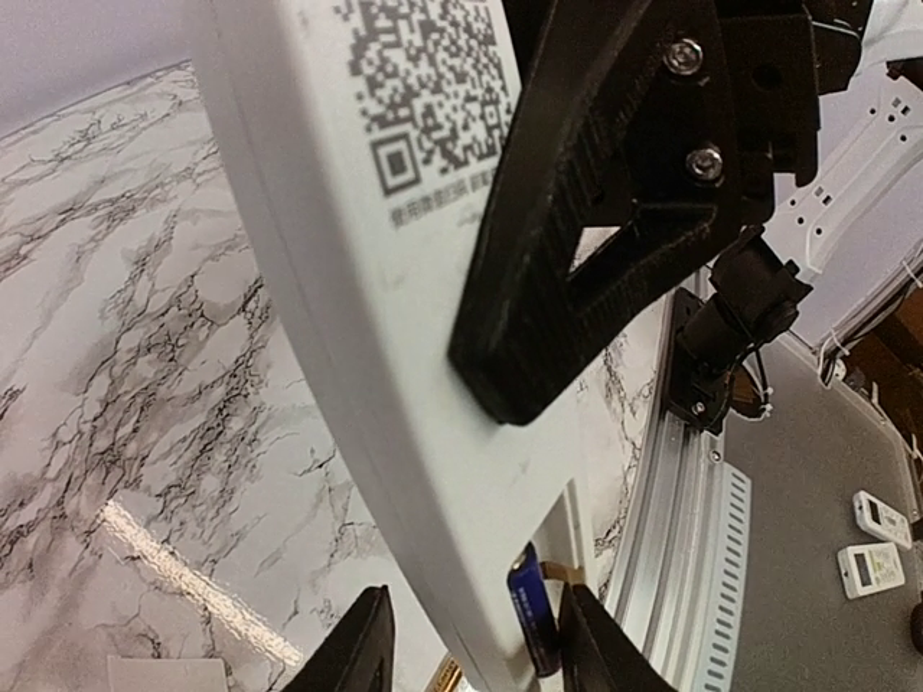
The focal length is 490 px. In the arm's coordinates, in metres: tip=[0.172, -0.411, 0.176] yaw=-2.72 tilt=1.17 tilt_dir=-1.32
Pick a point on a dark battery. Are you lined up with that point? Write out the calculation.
Dark battery: at (524, 580)
Spot straight below the gripper: (475, 609)
Gap right in the image ≈ 0.000 m
Gap up in the image ≈ 0.001 m
Image right, in the arm's axes = (cos(yaw), sin(yaw)) = (cos(-2.72), sin(-2.72)) = (-0.912, -0.409)
Image up, in the arm's axes = (-sin(yaw), cos(yaw)) = (0.409, -0.912)
Move = gap right · image right + gap up · image up = 0.000 · (-0.912, -0.409) + 0.001 · (0.409, -0.912) = (0.000, -0.001) m
Goal = tip + move = (0.172, -0.411) + (0.000, -0.001) = (0.172, -0.412) m
Length of the move = √(0.000² + (-0.001)²) = 0.001 m
Lined up (within 0.02 m)? 0.001 < 0.02, so yes
